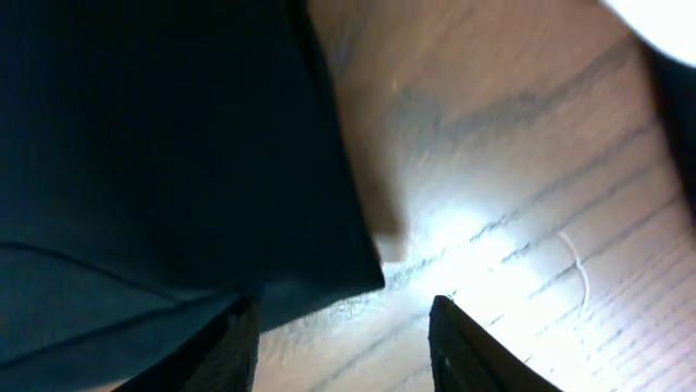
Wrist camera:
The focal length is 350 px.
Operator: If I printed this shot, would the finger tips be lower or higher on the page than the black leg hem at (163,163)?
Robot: In the shot, the finger tips appear lower than the black leg hem at (163,163).
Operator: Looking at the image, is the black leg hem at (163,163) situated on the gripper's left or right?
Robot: Left, as far as I can tell.
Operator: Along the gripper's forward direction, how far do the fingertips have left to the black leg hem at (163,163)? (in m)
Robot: The black leg hem at (163,163) is 0.02 m ahead.
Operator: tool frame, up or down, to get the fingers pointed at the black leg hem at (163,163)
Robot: For pointing at the black leg hem at (163,163), the required vertical shift in the gripper's frame is up.
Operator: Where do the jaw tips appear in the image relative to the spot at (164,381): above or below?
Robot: The jaw tips appear above the spot at (164,381) in the image.
